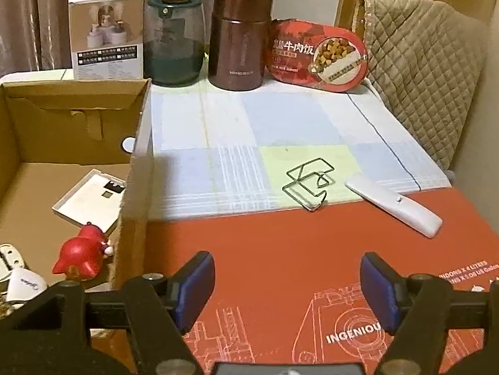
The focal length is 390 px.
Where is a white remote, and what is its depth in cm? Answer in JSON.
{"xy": [395, 205], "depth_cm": 50.1}
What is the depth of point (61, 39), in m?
1.299
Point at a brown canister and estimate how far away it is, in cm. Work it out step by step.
Position in the image: (240, 37)
Edges: (210, 33), (269, 38)
Size in the image = √((269 - 210)² + (38 - 33)²) = 59 px
Real size ≈ 10.9 cm
Depth = focal length × real size / size in the image = 390 × 10.9 / 59 = 72.1 cm
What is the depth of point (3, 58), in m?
1.288
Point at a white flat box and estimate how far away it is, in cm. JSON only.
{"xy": [91, 199], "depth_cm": 43.1}
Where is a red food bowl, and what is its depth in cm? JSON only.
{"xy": [320, 55], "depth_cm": 74.2}
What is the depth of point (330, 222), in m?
0.481
